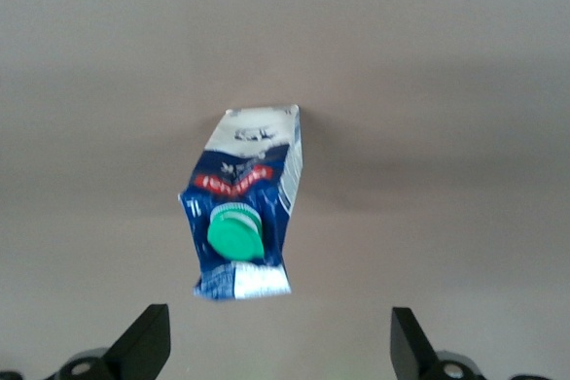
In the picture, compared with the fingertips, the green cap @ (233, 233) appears higher.
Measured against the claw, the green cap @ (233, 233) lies left.
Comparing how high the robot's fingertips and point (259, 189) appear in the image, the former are lower.
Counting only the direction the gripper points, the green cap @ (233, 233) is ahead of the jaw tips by 54 millimetres.
